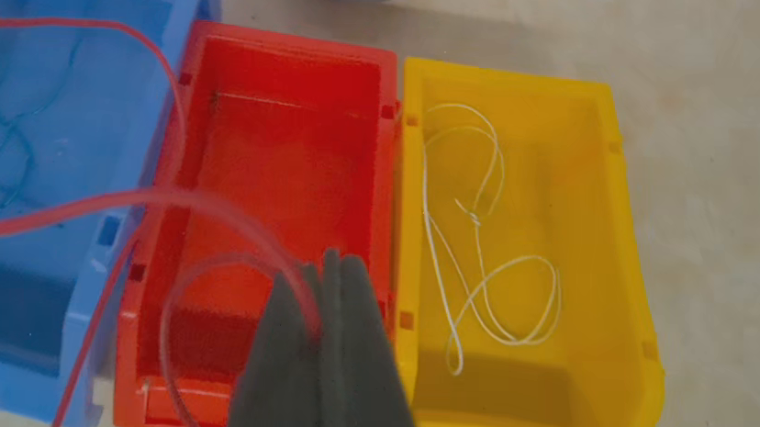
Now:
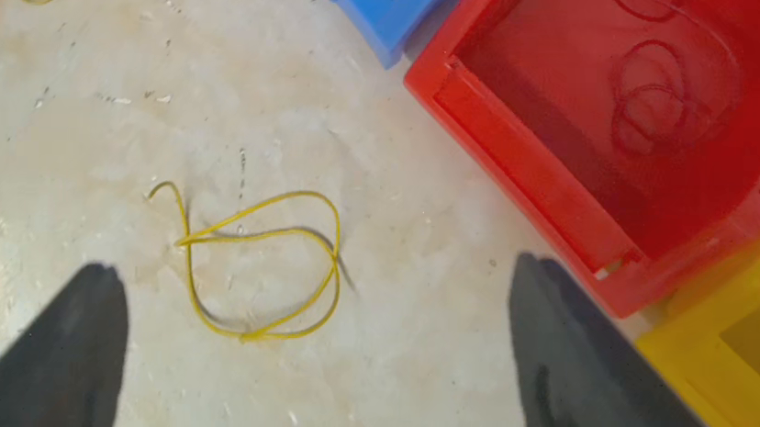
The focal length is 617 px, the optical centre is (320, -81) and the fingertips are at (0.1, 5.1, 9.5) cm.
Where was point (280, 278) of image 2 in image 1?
out of view
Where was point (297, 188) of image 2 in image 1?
out of view
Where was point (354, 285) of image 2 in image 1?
out of view
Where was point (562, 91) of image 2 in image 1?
[239, 300]
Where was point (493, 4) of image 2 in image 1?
[146, 315]
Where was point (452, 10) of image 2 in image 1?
[115, 351]
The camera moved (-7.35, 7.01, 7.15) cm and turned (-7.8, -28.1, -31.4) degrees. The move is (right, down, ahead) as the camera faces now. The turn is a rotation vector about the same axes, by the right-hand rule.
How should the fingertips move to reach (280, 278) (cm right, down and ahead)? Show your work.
Same point in image 1: out of view, so can't triangulate
Depth by eye ≈ 27.5 cm
Right of the camera ≈ -1.8 cm
Down from the camera ≈ 14.9 cm
Offset = (right, down, depth) − fingertips = (-1.8, 14.9, 27.5) − (0.1, 5.1, 9.5) = (-1.9, 9.8, 18.0) cm
Between the fingers? no
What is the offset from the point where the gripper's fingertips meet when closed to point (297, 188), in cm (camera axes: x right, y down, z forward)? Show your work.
Same point in image 1: out of view, so can't triangulate
Depth by eye ≈ 28.9 cm
Right of the camera ≈ -1.0 cm
Down from the camera ≈ 11.7 cm
Offset = (right, down, depth) − fingertips = (-1.0, 11.7, 28.9) − (0.1, 5.1, 9.5) = (-1.1, 6.6, 19.4) cm
Between the fingers? no
